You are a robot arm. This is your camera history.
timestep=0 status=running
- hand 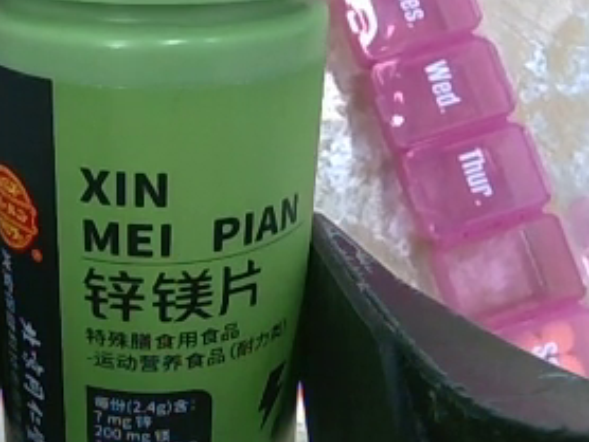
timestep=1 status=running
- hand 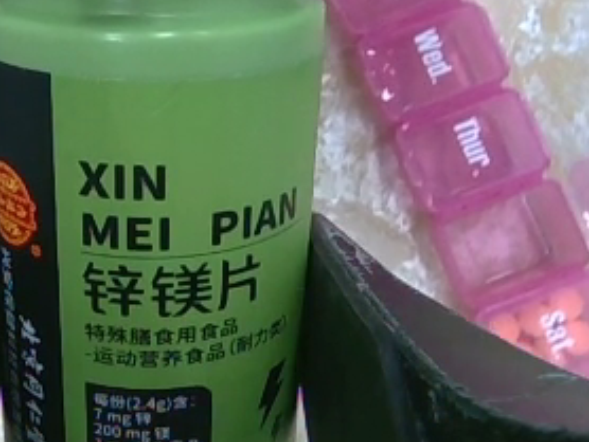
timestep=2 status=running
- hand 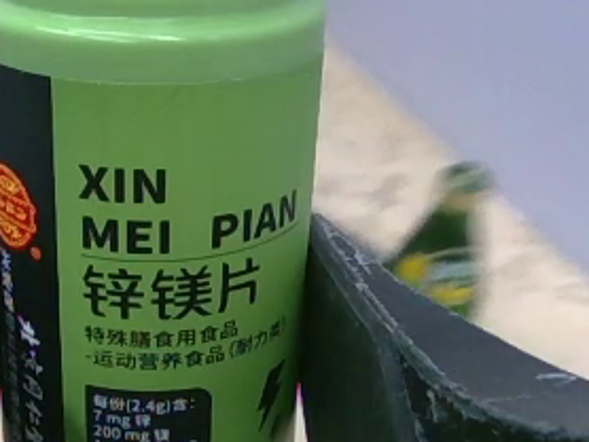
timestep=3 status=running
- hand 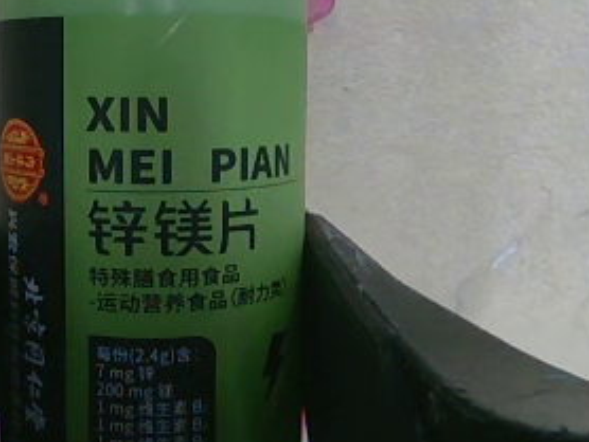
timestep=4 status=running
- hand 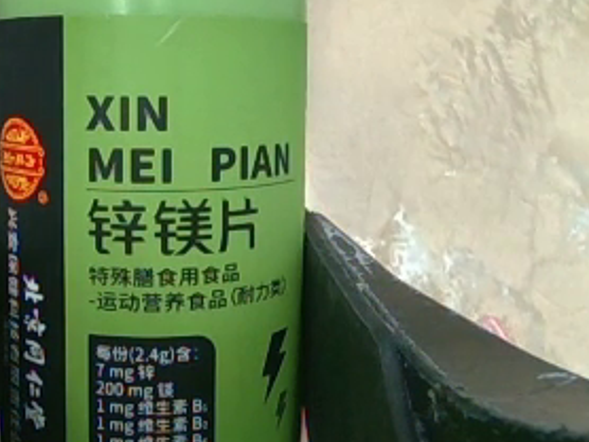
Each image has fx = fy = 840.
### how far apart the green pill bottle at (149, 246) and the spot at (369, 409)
~3.4 centimetres

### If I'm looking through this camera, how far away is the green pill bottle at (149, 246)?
10.9 centimetres.

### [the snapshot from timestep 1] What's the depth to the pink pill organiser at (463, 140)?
About 24.9 centimetres from the camera.

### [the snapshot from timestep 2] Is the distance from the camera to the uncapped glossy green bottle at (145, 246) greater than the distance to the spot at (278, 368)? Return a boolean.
false

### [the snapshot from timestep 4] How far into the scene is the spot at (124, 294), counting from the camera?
10.9 centimetres from the camera.

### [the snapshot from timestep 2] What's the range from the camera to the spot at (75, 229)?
The depth is 10.3 centimetres.

